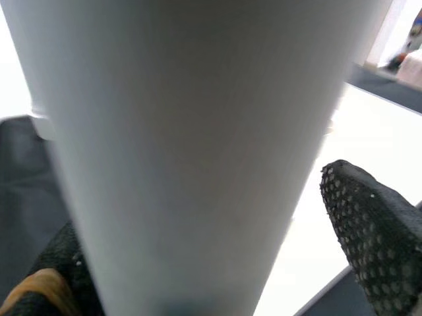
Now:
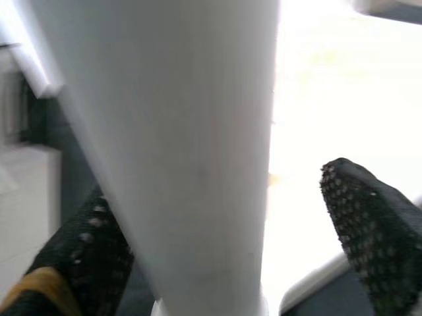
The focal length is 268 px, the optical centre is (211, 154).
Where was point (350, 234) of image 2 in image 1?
on the gripper
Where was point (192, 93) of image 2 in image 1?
out of view
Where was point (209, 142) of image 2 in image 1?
out of view
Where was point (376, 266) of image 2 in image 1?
on the gripper
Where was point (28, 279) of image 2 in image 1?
on the gripper
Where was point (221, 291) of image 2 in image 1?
out of view
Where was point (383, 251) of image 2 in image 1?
on the gripper
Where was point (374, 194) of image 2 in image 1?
on the gripper
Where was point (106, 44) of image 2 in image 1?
out of view
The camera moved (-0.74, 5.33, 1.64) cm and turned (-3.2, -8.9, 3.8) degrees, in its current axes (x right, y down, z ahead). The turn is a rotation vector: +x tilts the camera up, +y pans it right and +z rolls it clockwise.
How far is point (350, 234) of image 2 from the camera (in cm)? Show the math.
Same point in image 1: it moves with the camera, so can't triangulate
Depth by eye ~ 7.7 cm
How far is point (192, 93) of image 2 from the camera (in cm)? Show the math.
Same point in image 1: out of view, so can't triangulate
Depth by eye ~ 4.3 cm
